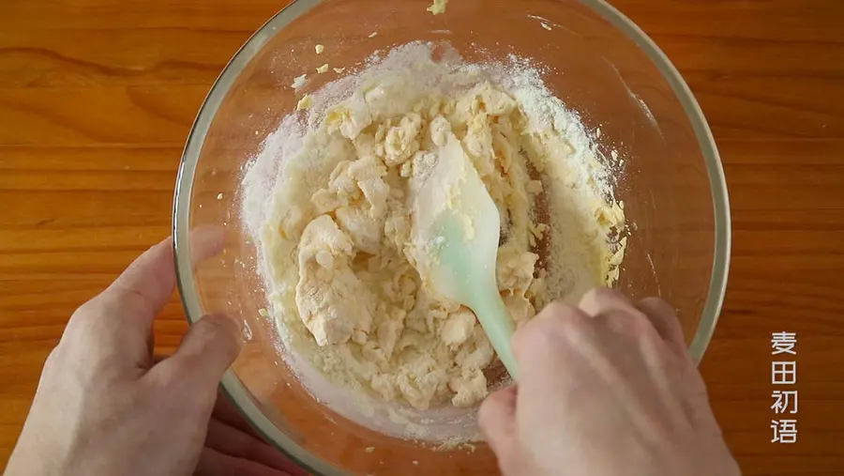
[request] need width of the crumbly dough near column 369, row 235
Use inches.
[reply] Somewhere near 5.9 in.
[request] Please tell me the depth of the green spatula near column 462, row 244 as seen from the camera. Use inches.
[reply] Estimated at 18.1 in.
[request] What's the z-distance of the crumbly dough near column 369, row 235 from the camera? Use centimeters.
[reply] That's 46.9 cm.
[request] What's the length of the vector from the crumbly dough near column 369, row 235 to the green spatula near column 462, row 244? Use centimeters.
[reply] ~4.2 cm
